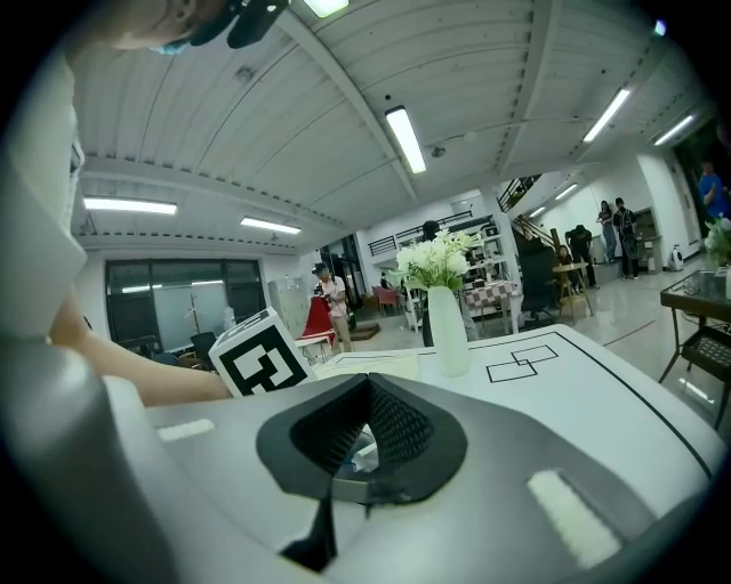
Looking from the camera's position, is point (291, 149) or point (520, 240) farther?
point (520, 240)

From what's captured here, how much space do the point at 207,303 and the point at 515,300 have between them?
5.21 meters

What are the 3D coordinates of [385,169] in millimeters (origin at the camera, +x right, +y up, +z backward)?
(290, 1915, -2400)

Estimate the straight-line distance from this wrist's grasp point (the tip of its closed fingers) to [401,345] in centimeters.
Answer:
282.9

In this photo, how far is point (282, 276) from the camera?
4.34 metres

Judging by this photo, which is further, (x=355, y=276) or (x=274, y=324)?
(x=355, y=276)

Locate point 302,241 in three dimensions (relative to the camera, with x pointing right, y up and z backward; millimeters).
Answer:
(-1726, 1295, -4323)

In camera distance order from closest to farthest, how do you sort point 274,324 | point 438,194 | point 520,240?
point 274,324 < point 438,194 < point 520,240

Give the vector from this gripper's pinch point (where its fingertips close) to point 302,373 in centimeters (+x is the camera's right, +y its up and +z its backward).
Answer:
(-4.2, -1.1, -1.2)

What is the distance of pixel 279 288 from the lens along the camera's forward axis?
3969 millimetres

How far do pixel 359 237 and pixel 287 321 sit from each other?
2755mm

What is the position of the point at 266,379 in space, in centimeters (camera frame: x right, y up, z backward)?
(-7.3, -6.5, -10.7)

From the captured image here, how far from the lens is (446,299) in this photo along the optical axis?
1.127 feet

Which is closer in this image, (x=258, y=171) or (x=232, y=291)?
(x=258, y=171)

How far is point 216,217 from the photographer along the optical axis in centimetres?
229.7

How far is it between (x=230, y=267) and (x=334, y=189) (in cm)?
316.1

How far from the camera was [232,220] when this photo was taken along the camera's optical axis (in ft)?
8.53

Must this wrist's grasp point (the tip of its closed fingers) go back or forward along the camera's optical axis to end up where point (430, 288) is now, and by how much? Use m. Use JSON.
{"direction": "forward", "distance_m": 0.267}

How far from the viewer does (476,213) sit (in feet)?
10.98

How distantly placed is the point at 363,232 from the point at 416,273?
13.375 feet

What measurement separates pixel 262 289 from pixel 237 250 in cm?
121.0

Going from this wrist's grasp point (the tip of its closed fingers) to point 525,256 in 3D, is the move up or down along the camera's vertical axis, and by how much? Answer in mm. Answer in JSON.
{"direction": "up", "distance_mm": 457}

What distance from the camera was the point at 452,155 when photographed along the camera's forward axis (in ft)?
7.00

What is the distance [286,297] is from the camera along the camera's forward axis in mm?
4077

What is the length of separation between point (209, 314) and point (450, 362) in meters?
4.48

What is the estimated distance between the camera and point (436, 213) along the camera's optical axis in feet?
12.26

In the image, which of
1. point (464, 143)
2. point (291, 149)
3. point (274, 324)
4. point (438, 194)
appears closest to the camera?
point (274, 324)
